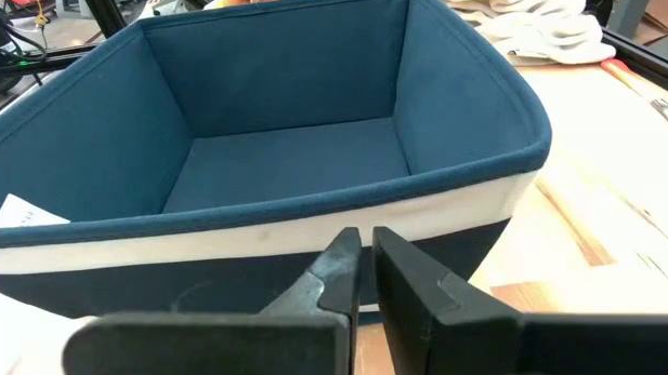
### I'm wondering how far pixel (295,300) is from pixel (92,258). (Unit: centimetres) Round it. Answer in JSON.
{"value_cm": 12}

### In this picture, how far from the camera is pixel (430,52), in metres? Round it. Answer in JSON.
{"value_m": 0.27}

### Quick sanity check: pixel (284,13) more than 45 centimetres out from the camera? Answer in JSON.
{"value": false}

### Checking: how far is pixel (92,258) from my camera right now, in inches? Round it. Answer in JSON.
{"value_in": 6}

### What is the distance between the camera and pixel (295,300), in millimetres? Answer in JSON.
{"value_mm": 62}

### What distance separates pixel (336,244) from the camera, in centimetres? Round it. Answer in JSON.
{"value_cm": 9}

